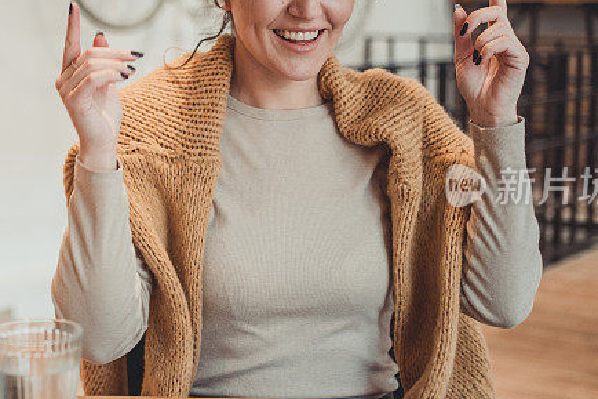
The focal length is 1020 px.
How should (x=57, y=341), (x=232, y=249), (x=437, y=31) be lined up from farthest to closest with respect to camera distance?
(x=437, y=31) → (x=232, y=249) → (x=57, y=341)

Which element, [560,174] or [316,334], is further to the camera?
[560,174]

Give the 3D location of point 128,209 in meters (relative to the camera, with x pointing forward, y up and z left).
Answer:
(1.22, -0.01, 0.20)

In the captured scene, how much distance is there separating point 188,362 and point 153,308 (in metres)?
0.08

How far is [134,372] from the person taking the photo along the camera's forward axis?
1368 millimetres

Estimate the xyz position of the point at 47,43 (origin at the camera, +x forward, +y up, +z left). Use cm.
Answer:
(419, 65, 105)

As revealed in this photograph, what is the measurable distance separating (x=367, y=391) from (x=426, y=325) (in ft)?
0.38

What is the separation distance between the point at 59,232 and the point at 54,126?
497 millimetres

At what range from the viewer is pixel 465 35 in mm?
1212

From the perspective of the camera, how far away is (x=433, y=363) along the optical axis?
132 cm

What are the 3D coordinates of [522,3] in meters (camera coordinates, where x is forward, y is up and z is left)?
(6.29, 1.18, -1.34)

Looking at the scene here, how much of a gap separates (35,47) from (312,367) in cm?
314

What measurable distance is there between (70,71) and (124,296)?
28 centimetres

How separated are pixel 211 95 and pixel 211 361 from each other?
1.15ft

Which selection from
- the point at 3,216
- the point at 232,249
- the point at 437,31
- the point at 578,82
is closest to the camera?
the point at 232,249

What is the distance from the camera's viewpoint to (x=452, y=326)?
1.32m

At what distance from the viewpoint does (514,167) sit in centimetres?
125

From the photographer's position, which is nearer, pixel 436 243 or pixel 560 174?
pixel 436 243

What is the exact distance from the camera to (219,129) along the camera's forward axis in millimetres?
1343

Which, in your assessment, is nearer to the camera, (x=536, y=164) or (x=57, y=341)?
(x=57, y=341)

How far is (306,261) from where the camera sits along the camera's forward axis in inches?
51.3

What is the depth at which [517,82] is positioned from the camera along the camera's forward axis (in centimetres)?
122

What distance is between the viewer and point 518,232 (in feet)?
4.23
